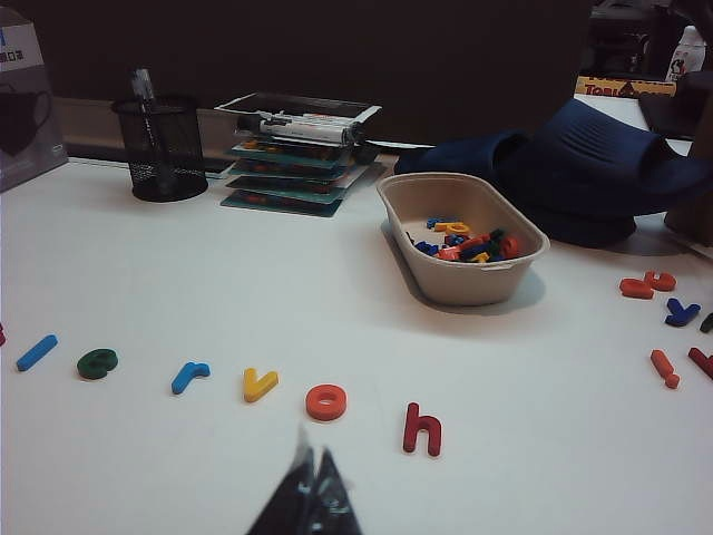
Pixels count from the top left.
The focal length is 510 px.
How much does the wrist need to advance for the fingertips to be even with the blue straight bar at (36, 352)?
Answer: 0.190 meters
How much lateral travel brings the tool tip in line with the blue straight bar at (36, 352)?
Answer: Left: 0.211 meters
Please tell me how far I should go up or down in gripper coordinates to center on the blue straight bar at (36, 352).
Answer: Down: 0.143 meters
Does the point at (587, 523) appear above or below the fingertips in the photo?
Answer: Below
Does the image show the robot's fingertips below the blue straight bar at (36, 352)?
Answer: Yes
